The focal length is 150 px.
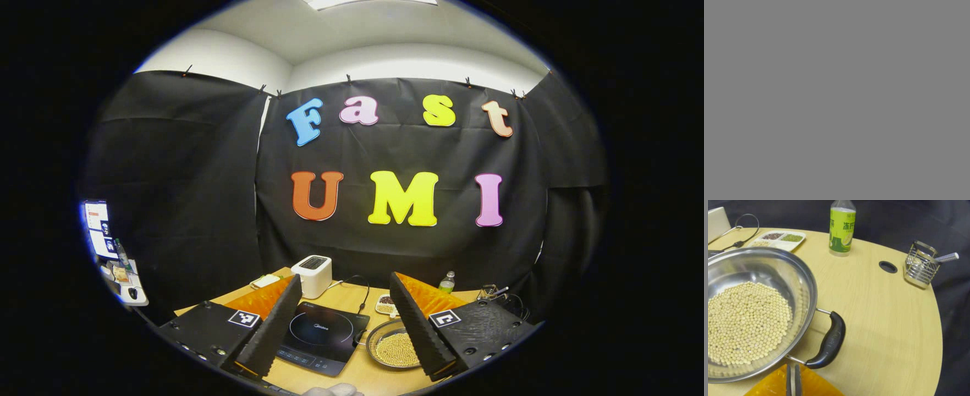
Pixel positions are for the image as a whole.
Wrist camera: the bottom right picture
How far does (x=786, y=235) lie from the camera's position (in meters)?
0.447

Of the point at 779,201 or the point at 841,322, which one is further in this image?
the point at 779,201

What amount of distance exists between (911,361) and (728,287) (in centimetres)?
37.1

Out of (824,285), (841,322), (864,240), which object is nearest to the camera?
(841,322)

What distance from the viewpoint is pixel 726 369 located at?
12.9 cm

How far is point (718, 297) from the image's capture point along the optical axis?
0.206m

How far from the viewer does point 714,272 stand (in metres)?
0.206

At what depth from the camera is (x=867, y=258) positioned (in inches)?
16.69

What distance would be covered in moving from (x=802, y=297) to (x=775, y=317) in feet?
0.195

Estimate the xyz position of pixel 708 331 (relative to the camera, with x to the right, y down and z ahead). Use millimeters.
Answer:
(-204, 61, 165)

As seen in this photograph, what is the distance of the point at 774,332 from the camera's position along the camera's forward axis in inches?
7.80

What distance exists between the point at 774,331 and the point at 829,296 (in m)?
0.135

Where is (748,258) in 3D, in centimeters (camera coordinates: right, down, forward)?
(-16.2, -8.9, 23.3)

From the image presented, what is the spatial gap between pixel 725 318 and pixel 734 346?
0.199 ft

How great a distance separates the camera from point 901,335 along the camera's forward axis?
256 mm

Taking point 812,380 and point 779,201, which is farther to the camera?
point 779,201

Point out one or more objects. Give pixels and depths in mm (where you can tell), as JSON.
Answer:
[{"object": "green bottle", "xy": [841, 222], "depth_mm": 322}, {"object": "steel pot", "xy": [710, 278], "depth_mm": 202}, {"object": "wire holder", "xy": [919, 266]}, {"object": "wooden table", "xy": [887, 324], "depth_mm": 268}]

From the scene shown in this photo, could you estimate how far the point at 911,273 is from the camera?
13.95 inches
